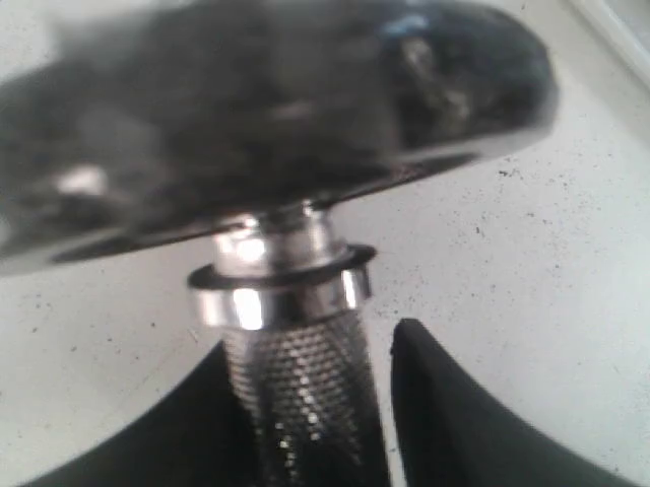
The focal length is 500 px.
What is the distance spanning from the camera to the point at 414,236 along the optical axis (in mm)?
152

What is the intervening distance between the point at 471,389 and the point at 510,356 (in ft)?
0.296

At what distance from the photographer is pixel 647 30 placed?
183mm

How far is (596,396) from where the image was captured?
181 millimetres

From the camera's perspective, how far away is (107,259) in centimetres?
12.2

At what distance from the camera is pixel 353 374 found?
0.269ft

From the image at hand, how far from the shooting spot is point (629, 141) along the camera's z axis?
0.184 m

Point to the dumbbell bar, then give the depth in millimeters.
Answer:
(305, 407), 80 millimeters

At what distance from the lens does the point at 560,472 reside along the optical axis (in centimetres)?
6.2

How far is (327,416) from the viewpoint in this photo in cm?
8.0

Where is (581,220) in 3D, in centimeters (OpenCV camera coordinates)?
(9.0, 0.0, 17.6)

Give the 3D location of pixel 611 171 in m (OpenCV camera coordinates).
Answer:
(0.104, -0.018, 0.181)

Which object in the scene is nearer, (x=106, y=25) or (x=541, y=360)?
(x=106, y=25)

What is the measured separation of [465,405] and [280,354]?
0.031 metres

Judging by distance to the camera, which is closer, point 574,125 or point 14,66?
point 14,66

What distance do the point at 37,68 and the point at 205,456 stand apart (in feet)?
0.315

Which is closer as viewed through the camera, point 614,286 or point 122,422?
point 122,422
